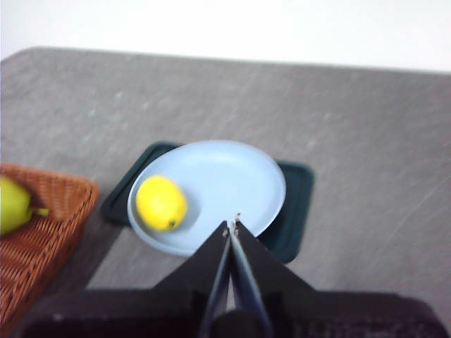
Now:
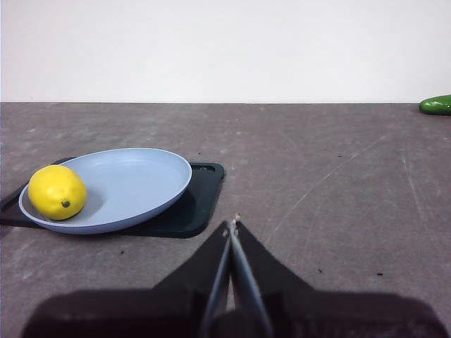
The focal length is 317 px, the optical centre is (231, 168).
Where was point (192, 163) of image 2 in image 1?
[280, 162]
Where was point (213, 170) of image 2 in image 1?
[303, 174]
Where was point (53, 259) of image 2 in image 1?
[163, 271]
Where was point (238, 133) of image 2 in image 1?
[328, 116]
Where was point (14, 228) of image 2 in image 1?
[122, 229]
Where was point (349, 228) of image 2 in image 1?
[450, 277]
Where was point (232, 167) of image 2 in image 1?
[322, 170]
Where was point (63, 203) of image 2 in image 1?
[170, 223]
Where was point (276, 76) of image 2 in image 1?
[377, 35]
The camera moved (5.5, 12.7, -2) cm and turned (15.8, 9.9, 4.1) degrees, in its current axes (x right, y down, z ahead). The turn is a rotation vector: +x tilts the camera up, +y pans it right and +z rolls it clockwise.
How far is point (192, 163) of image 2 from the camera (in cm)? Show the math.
Match in image 1: (280, 162)
Lens distortion: small
Without the rotation = (280, 162) rotated by (-15.8, -9.9, -4.1) degrees = (228, 249)
Shift in y = 249 − 163 = 86 px
Pixels from centre = 249 − 168 = 81 px
Depth = (focal length × move down − pixels from centre × move ahead) / shift = (317 × 12.7 − 81 × (-2)) / 86 = (4025.9 − (-162)) / 86 = 4187.9 / 86 = 48.7 cm
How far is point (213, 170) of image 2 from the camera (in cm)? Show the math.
Match in image 1: (303, 174)
Lens distortion: small
Without the rotation = (303, 174) rotated by (-15.8, -9.9, -4.1) degrees = (252, 260)
Shift in y = 260 − 170 = 90 px
Pixels from centre = 260 − 168 = 92 px
Depth = (focal length × move down − pixels from centre × move ahead) / shift = (317 × 12.7 − 92 × (-2)) / 90 = (4025.9 − (-184)) / 90 = 4209.9 / 90 = 46.8 cm
